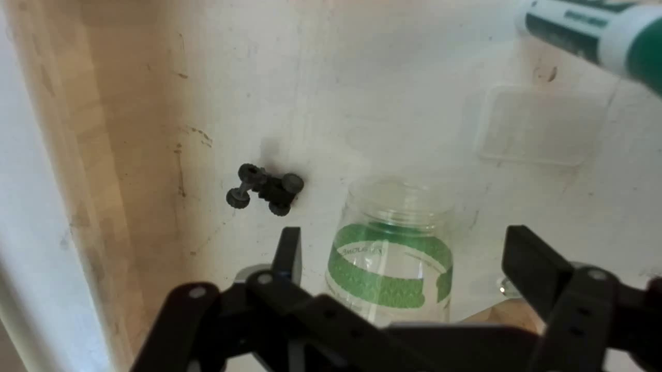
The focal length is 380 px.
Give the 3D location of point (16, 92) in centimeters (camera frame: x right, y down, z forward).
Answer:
(-11.1, -3.4, 13.3)

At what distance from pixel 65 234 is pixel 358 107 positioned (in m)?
0.147

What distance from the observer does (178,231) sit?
0.837 feet

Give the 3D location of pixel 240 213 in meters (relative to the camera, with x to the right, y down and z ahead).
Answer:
(-0.059, 0.015, 0.239)

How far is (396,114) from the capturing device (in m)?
0.192

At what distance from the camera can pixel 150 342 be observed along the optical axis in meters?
0.089

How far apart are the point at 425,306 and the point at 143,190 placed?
7.20 inches

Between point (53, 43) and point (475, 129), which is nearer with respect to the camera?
point (53, 43)

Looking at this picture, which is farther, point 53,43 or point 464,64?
point 464,64

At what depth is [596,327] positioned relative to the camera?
86 millimetres

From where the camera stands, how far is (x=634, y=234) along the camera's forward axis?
8.09 inches

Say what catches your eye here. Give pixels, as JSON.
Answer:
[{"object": "clear jar", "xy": [390, 261]}]

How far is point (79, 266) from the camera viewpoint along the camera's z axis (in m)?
0.178

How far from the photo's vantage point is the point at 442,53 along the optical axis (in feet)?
0.572

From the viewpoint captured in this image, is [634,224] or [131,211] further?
[131,211]

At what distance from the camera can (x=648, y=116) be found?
0.176 meters

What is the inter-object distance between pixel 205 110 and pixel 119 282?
4.09 inches

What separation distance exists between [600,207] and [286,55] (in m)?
0.181
